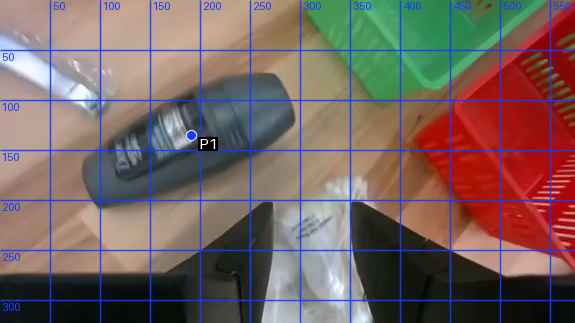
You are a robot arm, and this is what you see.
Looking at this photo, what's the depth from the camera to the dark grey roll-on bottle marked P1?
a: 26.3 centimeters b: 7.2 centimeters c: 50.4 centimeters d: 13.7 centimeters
d
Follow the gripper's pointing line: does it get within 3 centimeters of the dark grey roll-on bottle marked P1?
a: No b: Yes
a
